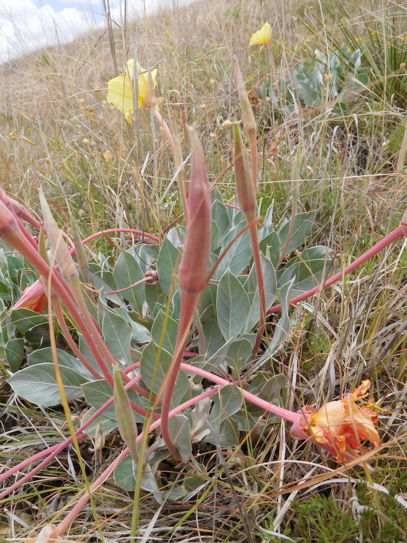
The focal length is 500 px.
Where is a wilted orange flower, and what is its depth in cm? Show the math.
Pixel: (340, 424)
Edge pixels: (292, 435), (376, 416)
Apparent size = √((376 − 292)² + (435 − 416)²) = 86 px
Actual size ≈ 4.5 cm
Depth = focal length × actual size ÷ apparent size = 500 × 4.5 ÷ 86 = 26.2 cm
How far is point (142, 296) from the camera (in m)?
0.407
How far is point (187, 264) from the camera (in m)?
0.186
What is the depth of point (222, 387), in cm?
29.3
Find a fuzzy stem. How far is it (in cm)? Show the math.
Pixel: (345, 269)
Edge pixels: (266, 314), (402, 232)
Apparent size = √((402 − 266)² + (314 − 232)²) = 159 px
Actual size ≈ 10.3 cm
Depth = focal length × actual size ÷ apparent size = 500 × 10.3 ÷ 159 = 32.4 cm
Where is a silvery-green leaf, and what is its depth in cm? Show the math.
Pixel: (46, 384)
Edge pixels: (7, 381), (84, 382)
Apparent size = √((84 − 7)² + (382 − 381)²) = 77 px
Actual size ≈ 5.1 cm
Depth = focal length × actual size ÷ apparent size = 500 × 5.1 ÷ 77 = 33.1 cm
